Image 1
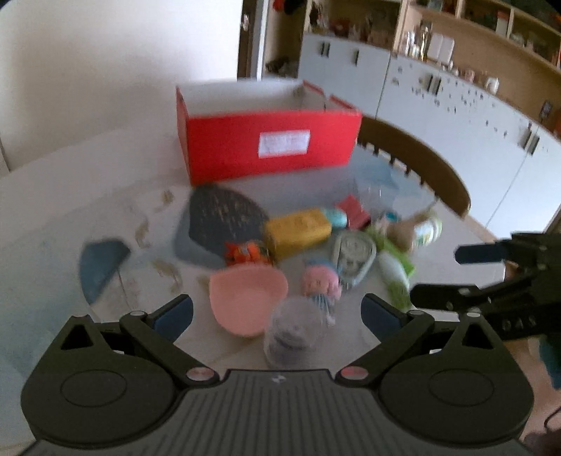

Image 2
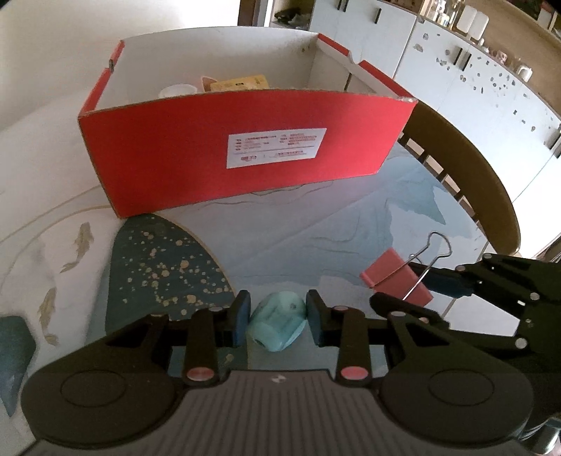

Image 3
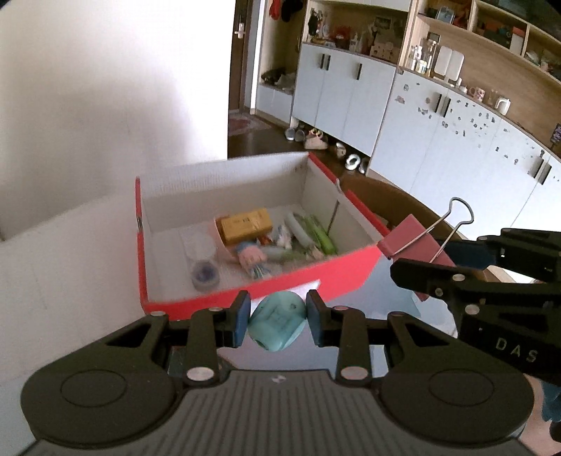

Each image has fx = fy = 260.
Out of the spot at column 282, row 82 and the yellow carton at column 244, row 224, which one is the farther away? The spot at column 282, row 82.
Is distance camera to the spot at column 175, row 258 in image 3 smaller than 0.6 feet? No.
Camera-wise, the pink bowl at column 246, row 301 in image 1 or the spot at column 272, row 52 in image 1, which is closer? The pink bowl at column 246, row 301 in image 1.
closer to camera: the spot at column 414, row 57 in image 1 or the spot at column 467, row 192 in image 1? The spot at column 467, row 192 in image 1.
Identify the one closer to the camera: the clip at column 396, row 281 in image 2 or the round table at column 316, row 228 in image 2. The clip.
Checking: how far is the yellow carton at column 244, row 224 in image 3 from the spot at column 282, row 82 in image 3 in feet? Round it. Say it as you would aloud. Nine feet.
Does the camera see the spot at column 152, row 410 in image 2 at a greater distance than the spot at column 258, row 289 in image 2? No.
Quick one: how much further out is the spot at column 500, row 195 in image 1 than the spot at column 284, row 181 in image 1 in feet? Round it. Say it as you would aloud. Three feet.
